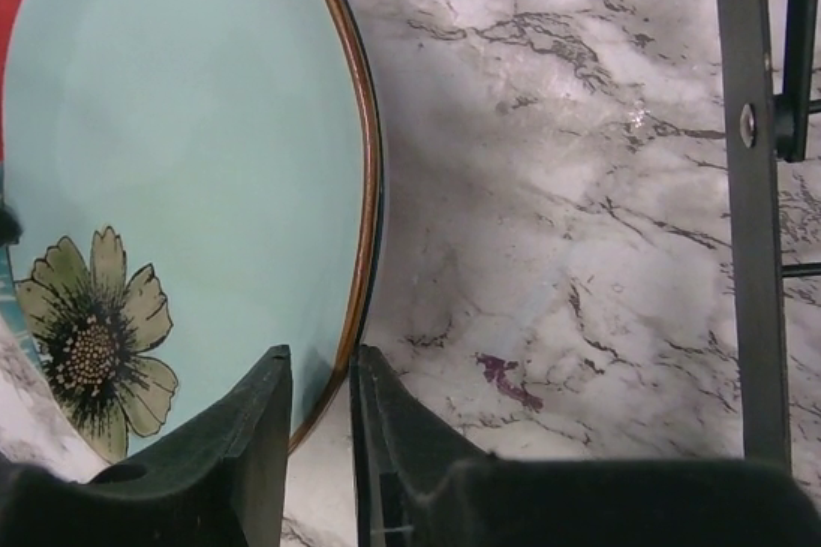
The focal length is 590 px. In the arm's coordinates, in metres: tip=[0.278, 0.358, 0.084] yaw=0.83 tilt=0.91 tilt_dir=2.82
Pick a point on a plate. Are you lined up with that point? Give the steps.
Plate: pixel (173, 126)
Spot straight below the gripper: (336, 356)
Offset right in the picture ≈ -0.075 m
Offset up in the picture ≈ 0.071 m
Picture right, in the arm's axes = (cos(yaw), sin(yaw)) = (cos(0.83), sin(0.83)) = (0.675, 0.738)
Picture up, in the arm's axes = (-sin(yaw), cos(yaw)) = (-0.738, 0.675)
Move = offset right × picture right + offset up × picture up = -0.075 × (0.675, 0.738) + 0.071 × (-0.738, 0.675) = (-0.103, -0.007) m
New position = tip + move = (0.278, 0.358) + (-0.103, -0.007) = (0.175, 0.351) m
Distance to move = √((-0.103)² + (-0.007)²) = 0.103 m
Lined up (within 0.02 m)? 0.103 ≥ 0.02, so no
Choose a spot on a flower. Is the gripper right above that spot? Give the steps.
Flower: pixel (93, 321)
Spot straight below the gripper: (336, 356)
Offset right in the picture ≈ -0.118 m
Offset up in the picture ≈ 0.002 m
Picture right, in the arm's axes = (cos(yaw), sin(yaw)) = (cos(0.83), sin(0.83)) = (0.675, 0.738)
Picture up, in the arm's axes = (-sin(yaw), cos(yaw)) = (-0.738, 0.675)
Move = offset right × picture right + offset up × picture up = -0.118 × (0.675, 0.738) + 0.002 × (-0.738, 0.675) = (-0.081, -0.086) m
New position = tip + move = (0.278, 0.358) + (-0.081, -0.086) = (0.197, 0.272) m
Distance to move = √((-0.081)² + (-0.086)²) = 0.118 m
Lined up (within 0.02 m)? 0.118 ≥ 0.02, so no
